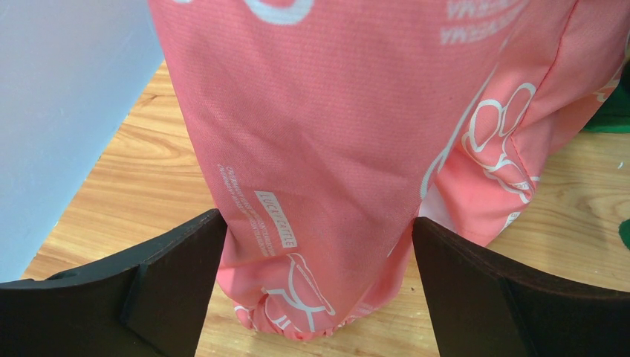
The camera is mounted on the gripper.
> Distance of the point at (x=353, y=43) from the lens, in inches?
about 2.4 inches
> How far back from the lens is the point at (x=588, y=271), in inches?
about 7.6 inches
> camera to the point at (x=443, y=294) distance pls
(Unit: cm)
about 11.2 centimeters
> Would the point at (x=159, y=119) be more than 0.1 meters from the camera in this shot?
yes
